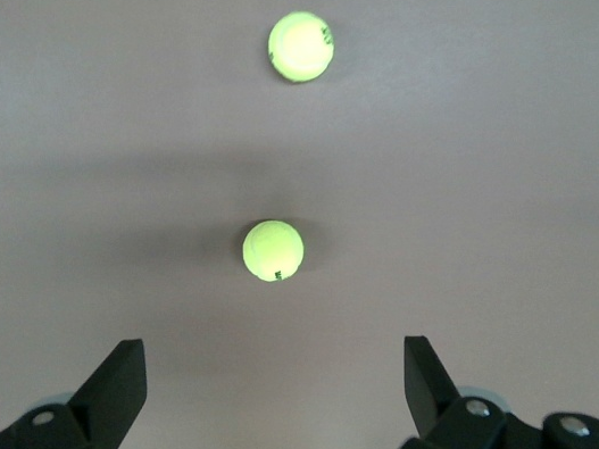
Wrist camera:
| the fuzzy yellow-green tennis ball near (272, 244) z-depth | 0.48 meters |
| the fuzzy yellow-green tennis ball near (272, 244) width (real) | 0.06 meters |
